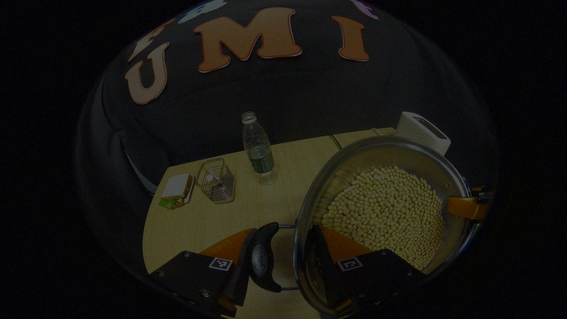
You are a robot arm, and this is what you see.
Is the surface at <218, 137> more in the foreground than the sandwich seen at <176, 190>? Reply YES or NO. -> NO
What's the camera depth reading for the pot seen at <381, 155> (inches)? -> 7 inches
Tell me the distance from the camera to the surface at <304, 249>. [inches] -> 4 inches
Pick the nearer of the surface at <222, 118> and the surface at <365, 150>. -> The surface at <365, 150>
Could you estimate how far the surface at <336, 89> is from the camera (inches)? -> 19 inches
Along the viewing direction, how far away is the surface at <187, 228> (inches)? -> 12 inches
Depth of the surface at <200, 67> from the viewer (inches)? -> 14 inches
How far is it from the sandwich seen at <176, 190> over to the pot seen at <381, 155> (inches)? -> 22 inches
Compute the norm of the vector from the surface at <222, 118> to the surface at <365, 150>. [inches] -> 22 inches
